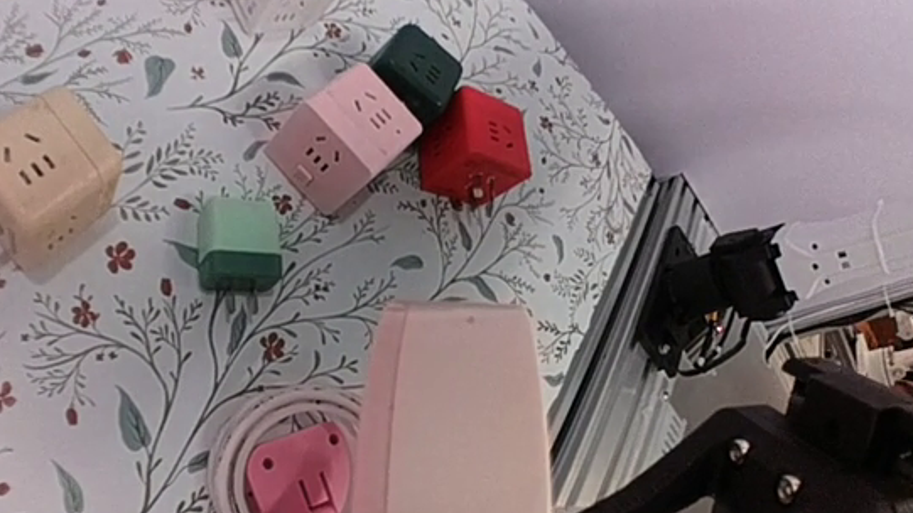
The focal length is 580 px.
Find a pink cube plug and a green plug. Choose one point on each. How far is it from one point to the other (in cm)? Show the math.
Pink cube plug: at (345, 135), depth ~ 30.0 cm
Green plug: at (240, 259), depth ~ 27.9 cm
Offset in the image plane ~ 8.5 cm
Depth offset = 30.0 - 27.9 = 2.1 cm
Distance = sqrt(offset in the image plane**2 + depth offset**2) = sqrt(8.5**2 + 2.1**2) = 8.8 cm
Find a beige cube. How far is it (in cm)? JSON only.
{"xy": [46, 169], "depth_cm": 19.6}
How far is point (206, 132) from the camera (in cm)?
31.1
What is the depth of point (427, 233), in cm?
39.9
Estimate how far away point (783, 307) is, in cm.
47.5
